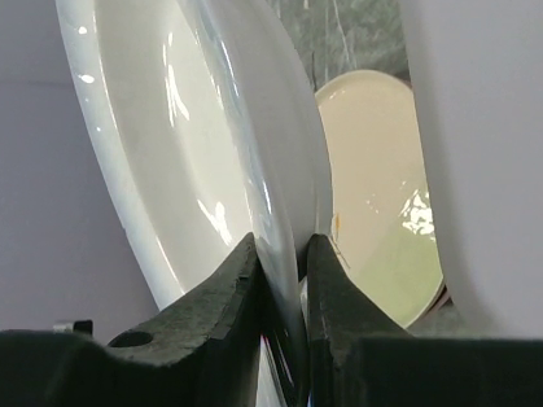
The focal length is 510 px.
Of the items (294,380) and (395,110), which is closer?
(294,380)

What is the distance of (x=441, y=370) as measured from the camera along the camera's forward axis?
32mm

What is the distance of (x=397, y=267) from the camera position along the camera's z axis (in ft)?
1.213

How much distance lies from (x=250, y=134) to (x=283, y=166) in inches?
0.85

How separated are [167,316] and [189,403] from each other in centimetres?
3.4

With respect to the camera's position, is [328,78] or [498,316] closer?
[498,316]

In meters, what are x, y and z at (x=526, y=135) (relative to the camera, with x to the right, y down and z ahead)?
(0.087, -0.023, 0.167)

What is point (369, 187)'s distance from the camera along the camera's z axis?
39.3 centimetres

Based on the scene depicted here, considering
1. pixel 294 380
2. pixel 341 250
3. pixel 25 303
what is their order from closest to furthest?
pixel 294 380, pixel 341 250, pixel 25 303

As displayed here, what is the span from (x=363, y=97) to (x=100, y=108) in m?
0.219

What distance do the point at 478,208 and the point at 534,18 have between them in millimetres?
81

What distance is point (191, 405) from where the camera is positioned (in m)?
0.055

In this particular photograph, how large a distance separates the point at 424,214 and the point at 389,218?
0.035m

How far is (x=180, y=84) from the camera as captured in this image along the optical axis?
8.57 inches

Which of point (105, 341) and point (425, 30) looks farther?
point (105, 341)

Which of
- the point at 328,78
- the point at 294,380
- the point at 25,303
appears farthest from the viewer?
the point at 25,303

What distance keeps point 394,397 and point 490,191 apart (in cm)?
14.1

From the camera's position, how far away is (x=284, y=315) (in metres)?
0.116

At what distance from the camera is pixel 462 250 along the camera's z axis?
0.503 ft

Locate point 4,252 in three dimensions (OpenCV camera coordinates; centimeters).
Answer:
(-43.5, 7.9, 86.0)

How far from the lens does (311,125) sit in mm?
151

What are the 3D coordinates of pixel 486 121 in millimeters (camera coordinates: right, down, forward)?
(71, -27, 162)

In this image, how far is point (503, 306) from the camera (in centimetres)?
14.8
